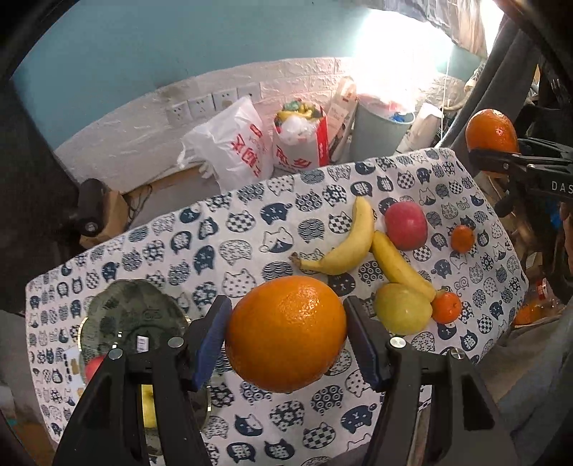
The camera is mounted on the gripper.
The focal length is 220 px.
Where along the depth axis is the spot at pixel (x=310, y=242), counting from the camera? Round it. Spell it out.
Answer:
Thirty-one centimetres.
Which has the lower depth value, the spot at pixel (x=182, y=293) or the spot at pixel (x=181, y=343)?
Answer:
The spot at pixel (x=181, y=343).
I want to know how far the spot at pixel (x=270, y=296) is from the camera. Round it. Spell it out.
Answer:
Ten centimetres.
How much further from the camera does the spot at pixel (x=153, y=213) appear to be than the spot at pixel (x=395, y=385)? Round it. Spell it out.
Answer:
Seventy-three centimetres.
